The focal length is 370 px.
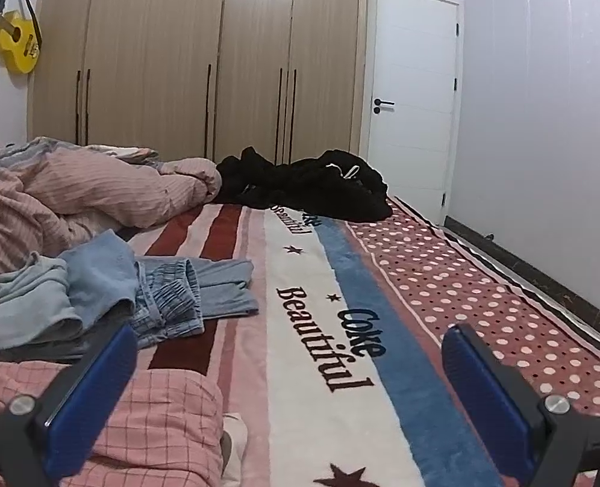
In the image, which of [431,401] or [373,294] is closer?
[431,401]

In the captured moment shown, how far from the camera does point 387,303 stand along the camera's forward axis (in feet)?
2.066

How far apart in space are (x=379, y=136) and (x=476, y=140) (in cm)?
77.5

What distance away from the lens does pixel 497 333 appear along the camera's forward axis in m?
0.513

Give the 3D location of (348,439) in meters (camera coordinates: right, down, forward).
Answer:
(0.049, 0.198, 0.333)

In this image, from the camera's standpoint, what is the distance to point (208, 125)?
2.023 meters

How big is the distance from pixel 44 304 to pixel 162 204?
1.993 feet

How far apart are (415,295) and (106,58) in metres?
2.151

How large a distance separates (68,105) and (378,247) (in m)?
2.078

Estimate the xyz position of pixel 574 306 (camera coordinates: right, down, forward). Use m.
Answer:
(1.482, 0.368, 1.575)

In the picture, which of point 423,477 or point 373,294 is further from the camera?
point 373,294

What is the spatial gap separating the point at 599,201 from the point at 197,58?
7.678 feet

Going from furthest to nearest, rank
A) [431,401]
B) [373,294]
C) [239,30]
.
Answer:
[239,30], [373,294], [431,401]

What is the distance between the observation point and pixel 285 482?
278mm

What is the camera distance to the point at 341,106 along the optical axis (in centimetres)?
209.7

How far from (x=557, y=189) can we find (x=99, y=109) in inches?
108.17

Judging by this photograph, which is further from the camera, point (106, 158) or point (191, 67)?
point (191, 67)

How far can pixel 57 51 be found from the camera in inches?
67.79

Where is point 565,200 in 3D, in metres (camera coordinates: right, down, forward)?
(1.488, -0.211, 1.663)

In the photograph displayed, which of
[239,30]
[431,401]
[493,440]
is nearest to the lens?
[493,440]

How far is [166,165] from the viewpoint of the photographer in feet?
3.844

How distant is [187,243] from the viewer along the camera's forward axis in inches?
33.85

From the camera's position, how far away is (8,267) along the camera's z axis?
0.536 m
